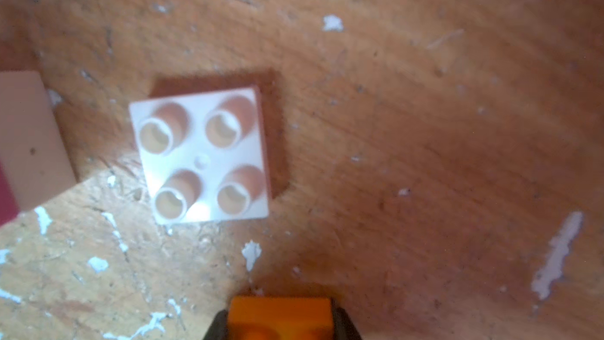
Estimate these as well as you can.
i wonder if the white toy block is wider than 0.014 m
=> yes
